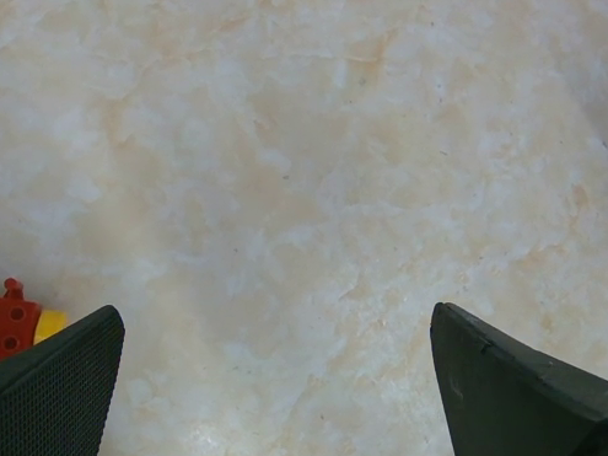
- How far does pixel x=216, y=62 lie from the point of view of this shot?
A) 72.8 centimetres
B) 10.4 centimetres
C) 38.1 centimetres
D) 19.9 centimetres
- C)
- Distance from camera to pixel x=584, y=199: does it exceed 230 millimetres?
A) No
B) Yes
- B)
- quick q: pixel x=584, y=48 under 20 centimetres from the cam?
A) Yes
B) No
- B)
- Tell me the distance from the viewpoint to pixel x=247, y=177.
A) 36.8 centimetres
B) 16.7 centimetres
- A)
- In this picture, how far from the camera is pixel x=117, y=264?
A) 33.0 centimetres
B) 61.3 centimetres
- A)
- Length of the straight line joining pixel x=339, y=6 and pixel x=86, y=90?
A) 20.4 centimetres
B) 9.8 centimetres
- A)
